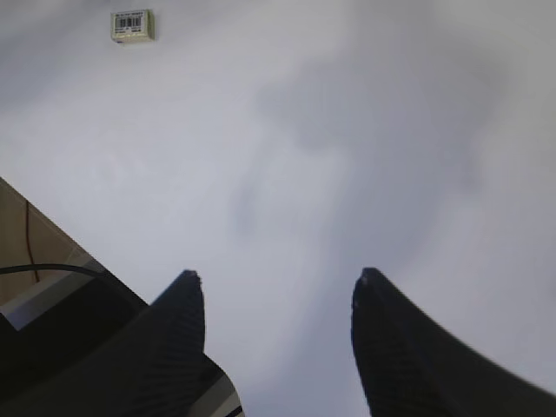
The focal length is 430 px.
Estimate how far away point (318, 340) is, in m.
0.324
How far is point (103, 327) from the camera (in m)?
0.653
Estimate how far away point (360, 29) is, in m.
0.325
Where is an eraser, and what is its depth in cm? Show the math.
Position in the image: (132, 24)
Endpoints: (111, 29), (154, 24)
Size in the image = sqrt((154 - 111)^2 + (29 - 24)^2) = 43 px
True size: about 3.4 cm
Distance = focal length * true size / size in the image = 430 * 3.4 / 43 = 34.0 cm
